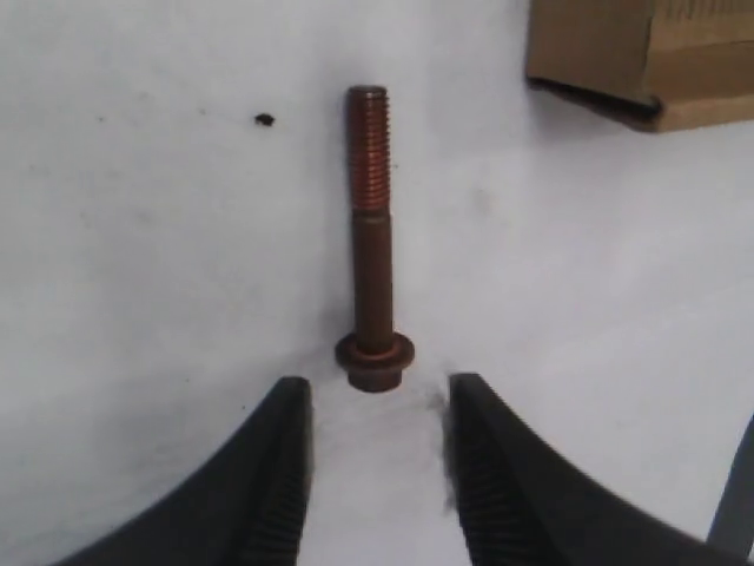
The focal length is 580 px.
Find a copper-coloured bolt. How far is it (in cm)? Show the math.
Position in the image: (374, 252)
Edges: (374, 86), (374, 392)
Size in pixels = 392 - 86 = 306 px
True size ≈ 7.4 cm
Distance = focal length × true size / size in pixels = 580 × 7.4 / 306 = 14.0 cm
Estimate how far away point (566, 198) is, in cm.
17.2
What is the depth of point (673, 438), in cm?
25.5
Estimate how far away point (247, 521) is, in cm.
7.0
